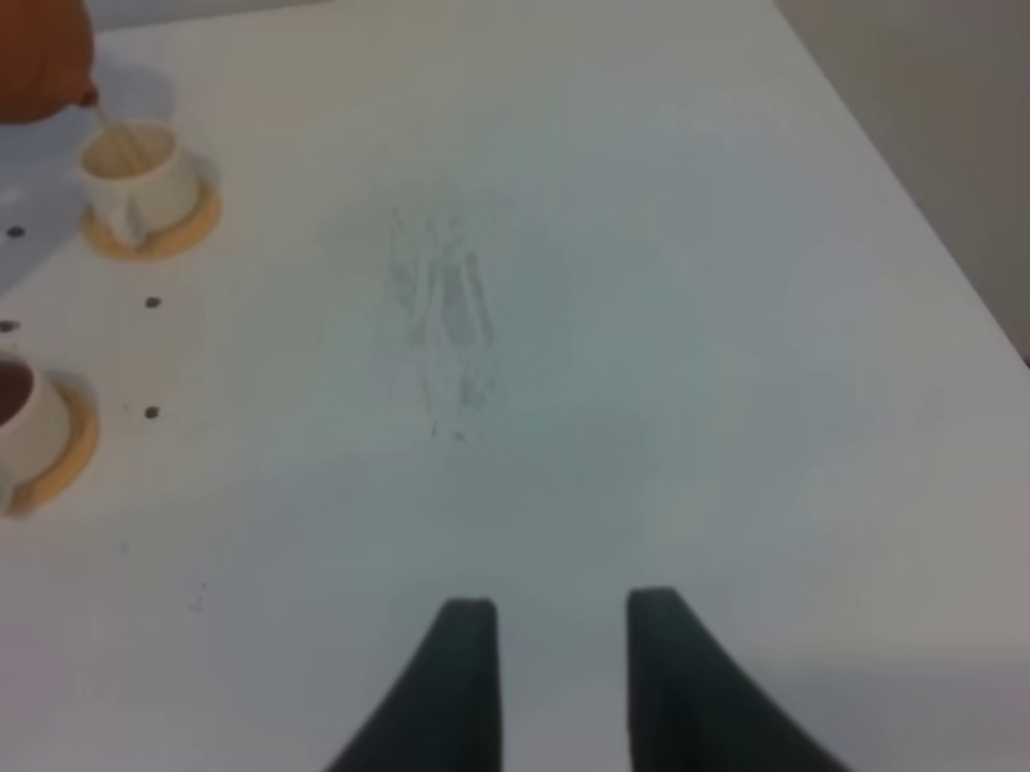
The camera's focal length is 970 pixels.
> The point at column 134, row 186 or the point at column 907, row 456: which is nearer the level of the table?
the point at column 907, row 456
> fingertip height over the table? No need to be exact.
0.19 metres
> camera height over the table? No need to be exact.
0.30 metres
